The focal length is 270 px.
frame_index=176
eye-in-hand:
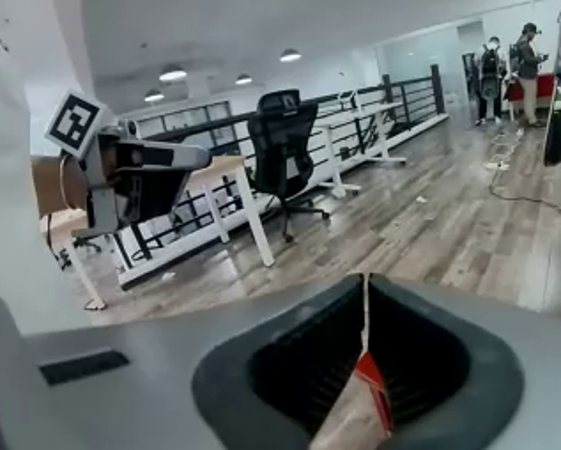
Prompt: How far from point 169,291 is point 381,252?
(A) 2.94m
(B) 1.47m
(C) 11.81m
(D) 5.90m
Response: B

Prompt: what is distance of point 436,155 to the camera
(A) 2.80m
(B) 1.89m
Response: A

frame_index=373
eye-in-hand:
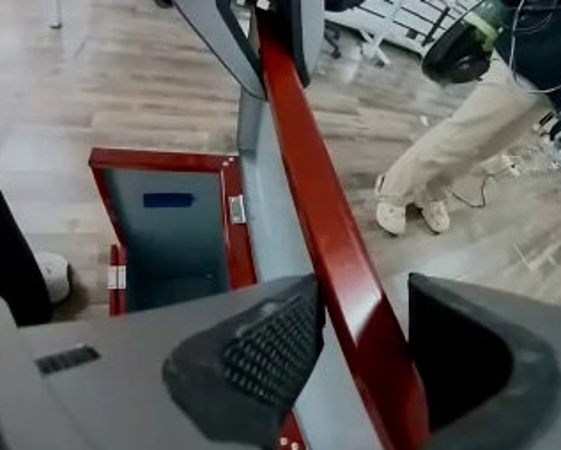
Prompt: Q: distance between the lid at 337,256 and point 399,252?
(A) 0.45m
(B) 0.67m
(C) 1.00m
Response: C

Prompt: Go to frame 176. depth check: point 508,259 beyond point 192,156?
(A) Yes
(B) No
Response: A

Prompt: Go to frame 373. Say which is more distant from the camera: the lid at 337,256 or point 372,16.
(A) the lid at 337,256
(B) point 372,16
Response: B

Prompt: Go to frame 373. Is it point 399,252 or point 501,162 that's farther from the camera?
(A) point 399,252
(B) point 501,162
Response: B

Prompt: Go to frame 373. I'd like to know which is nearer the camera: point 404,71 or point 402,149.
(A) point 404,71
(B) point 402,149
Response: B

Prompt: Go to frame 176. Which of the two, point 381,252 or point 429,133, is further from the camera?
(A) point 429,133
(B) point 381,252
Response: A

